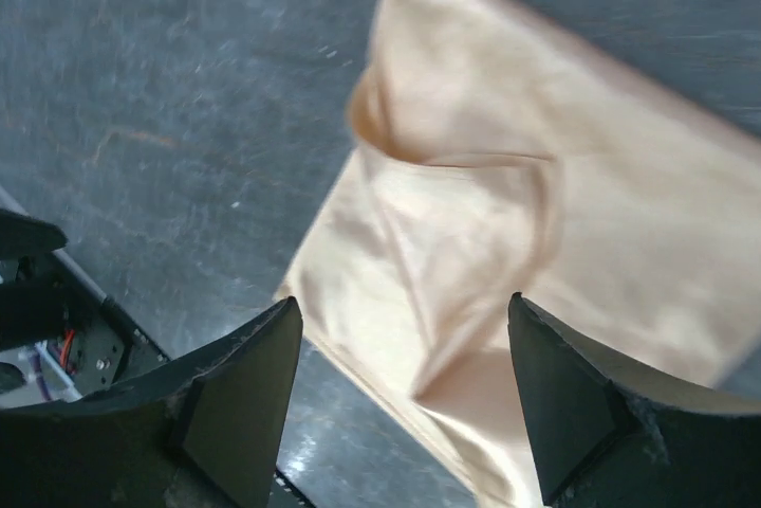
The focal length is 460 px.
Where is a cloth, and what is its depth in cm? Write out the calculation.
Pixel: (543, 180)
Edges: (439, 459), (643, 78)
Size in the image = √((643 − 439)² + (459 − 78)²) = 432 px
Actual size ≈ 24.9 cm
Depth = focal length × actual size ÷ size in the image = 460 × 24.9 ÷ 432 = 26.5 cm
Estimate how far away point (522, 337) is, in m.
0.131
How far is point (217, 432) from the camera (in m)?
0.084
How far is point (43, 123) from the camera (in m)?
0.435
